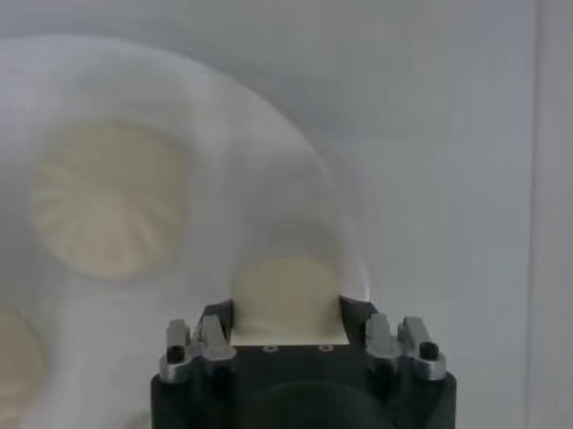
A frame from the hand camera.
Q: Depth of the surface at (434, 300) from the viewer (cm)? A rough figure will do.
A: The camera is 32 centimeters from the surface at (434, 300).
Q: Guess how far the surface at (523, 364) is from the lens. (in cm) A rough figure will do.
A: I'd say 37 centimeters.
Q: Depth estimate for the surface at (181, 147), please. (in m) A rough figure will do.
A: It's roughly 0.22 meters from the lens.
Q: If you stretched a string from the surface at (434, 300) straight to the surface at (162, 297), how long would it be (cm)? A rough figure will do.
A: Close to 22 centimeters.
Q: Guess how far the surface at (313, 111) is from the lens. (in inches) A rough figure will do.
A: 11 inches.
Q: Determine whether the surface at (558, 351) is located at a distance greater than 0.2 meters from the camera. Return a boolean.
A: true
